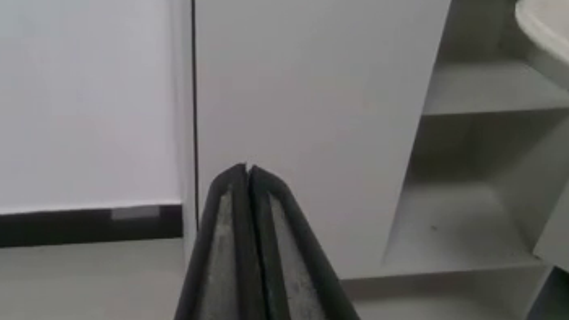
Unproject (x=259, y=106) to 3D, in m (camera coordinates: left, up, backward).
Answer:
(0.032, 0.061, -0.610)

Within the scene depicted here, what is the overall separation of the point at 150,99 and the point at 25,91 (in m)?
0.203

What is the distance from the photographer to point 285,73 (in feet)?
1.963

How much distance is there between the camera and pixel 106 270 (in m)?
0.911

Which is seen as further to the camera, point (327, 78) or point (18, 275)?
point (18, 275)

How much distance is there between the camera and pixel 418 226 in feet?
2.927

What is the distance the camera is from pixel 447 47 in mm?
922

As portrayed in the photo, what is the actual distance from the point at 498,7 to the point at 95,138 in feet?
2.283

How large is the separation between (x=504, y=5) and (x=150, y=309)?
30.06 inches

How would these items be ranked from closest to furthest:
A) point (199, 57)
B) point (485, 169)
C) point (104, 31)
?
point (199, 57) → point (104, 31) → point (485, 169)

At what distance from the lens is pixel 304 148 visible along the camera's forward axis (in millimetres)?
656

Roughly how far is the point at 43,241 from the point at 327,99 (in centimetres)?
62.6

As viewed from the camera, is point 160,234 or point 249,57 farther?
point 160,234

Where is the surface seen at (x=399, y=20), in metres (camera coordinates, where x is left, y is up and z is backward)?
(-0.118, 0.148, -0.601)

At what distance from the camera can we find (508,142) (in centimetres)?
92.4

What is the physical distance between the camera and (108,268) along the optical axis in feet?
2.997

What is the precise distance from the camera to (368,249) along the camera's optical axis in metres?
0.779

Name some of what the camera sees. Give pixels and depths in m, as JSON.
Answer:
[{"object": "cabinet", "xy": [319, 70], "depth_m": 0.608}]
